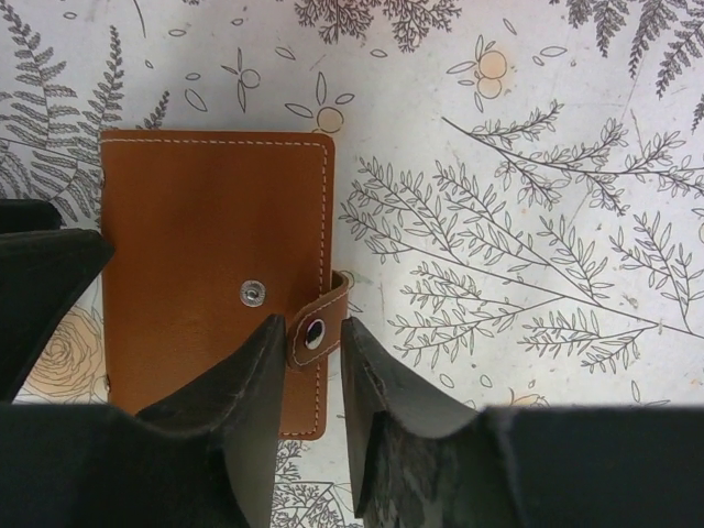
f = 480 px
How far into the scene is the point at (571, 374), counting from the camera in m? No need to be exact. Answer in JSON. Answer: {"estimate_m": 0.19}
Say the depth of the point at (396, 329). In m, please. No need to be exact. Answer in JSON. Answer: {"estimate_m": 0.18}
If I drew a straight line from the point at (13, 30) to the point at (373, 73), how long would it be in m? No need to be exact. Answer in JSON. Answer: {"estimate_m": 0.13}
What's the depth of the point at (448, 206) in this frame in m? No need to be exact. Answer in JSON. Answer: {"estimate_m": 0.18}
